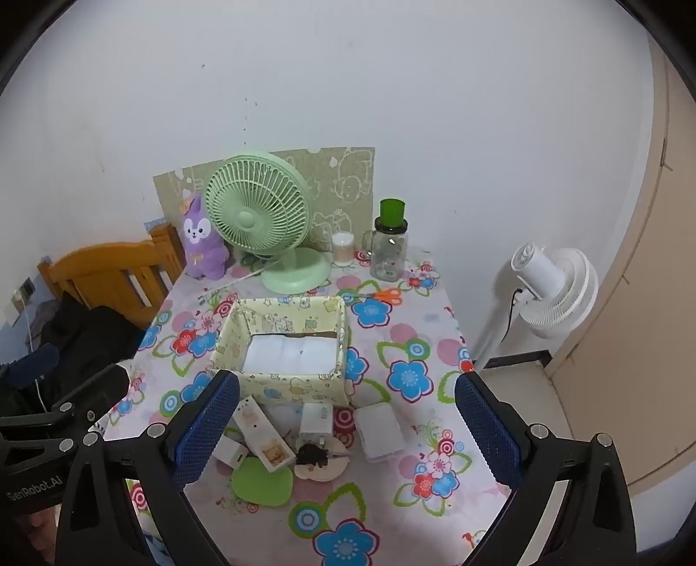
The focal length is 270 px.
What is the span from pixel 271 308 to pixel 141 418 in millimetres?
349

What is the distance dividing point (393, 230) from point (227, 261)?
0.49m

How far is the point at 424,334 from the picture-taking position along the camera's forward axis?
51.8cm

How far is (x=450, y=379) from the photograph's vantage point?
0.44 meters

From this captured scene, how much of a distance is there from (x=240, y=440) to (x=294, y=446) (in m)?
0.09

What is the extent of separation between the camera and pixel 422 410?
39.7cm

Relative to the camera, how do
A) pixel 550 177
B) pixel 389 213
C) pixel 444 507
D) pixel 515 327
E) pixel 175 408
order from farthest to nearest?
pixel 515 327 > pixel 550 177 > pixel 389 213 > pixel 175 408 > pixel 444 507

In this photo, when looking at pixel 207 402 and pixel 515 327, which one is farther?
pixel 515 327

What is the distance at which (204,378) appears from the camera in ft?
1.46

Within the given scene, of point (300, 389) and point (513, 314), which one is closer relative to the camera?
point (300, 389)

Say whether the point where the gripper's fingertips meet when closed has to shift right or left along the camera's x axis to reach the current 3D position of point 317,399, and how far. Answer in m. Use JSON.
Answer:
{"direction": "left", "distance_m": 0.044}

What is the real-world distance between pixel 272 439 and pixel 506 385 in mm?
1304

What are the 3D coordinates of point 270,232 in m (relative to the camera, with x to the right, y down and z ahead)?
(-0.136, -0.118, 0.460)

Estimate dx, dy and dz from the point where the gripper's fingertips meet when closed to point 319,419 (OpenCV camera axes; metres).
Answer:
(-0.041, 0.141, 0.232)

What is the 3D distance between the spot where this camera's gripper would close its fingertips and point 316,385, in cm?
23.7

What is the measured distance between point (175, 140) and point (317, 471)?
30.68 inches

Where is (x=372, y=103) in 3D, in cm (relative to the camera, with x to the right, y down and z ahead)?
(5.9, -43.7, 48.4)

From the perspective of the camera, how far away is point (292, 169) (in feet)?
1.33

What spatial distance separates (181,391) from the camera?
418 mm

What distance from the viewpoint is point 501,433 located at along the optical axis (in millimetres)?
68

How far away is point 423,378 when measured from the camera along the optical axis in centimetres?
44.3

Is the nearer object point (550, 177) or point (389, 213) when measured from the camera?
point (389, 213)

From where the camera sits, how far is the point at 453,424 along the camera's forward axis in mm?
374

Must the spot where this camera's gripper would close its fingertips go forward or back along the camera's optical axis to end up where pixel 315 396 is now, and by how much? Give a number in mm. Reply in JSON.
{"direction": "forward", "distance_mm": 246}

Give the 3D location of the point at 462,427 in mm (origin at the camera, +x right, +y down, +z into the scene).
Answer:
(187, 209, 368)

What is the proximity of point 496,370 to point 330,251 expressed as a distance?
113.1 centimetres

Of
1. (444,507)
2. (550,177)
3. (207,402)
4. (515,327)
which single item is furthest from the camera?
(515,327)
